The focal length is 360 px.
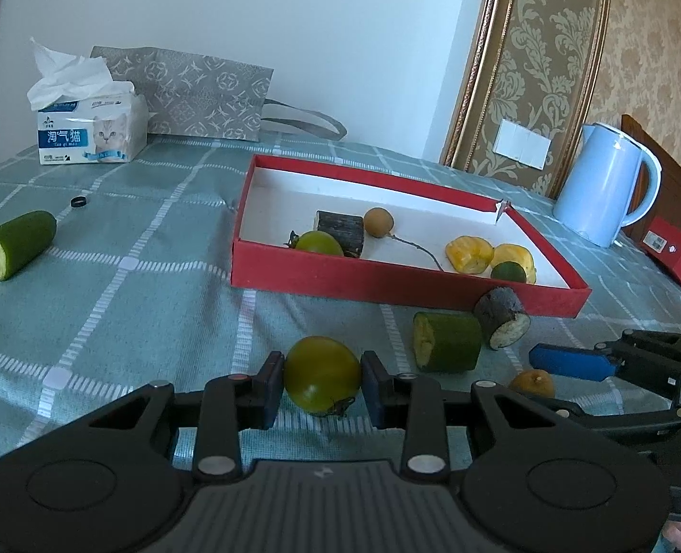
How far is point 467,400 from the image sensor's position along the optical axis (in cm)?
9.5

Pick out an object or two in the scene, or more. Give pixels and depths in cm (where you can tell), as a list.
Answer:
- round green tomato [319, 244]: 22.6 cm
- red box [402, 286]: 23.6 cm
- white floor [386, 250]: 30.8 cm
- small green fruit [508, 272]
- dark-skinned cut chunk [340, 232]: 25.1 cm
- stem [419, 246]: 33.2 cm

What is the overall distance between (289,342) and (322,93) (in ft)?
2.40

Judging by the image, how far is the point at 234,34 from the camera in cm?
64.7

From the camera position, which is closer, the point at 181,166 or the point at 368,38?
the point at 181,166

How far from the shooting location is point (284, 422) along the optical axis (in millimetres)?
149

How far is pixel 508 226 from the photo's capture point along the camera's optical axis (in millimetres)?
421

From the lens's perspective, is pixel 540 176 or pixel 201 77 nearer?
pixel 201 77

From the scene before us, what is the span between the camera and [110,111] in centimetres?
31.6

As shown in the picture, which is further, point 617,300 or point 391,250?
point 617,300

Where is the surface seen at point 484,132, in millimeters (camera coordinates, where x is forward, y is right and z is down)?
(769, 354, -347)

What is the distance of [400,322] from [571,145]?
92.9cm

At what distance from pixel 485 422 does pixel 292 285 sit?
0.17m

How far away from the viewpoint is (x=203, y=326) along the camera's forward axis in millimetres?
186

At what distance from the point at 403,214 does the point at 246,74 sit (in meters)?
0.31

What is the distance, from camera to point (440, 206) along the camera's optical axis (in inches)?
16.47

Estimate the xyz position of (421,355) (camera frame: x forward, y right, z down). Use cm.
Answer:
(19.8, 4.6, 4.5)

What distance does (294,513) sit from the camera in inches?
1.89
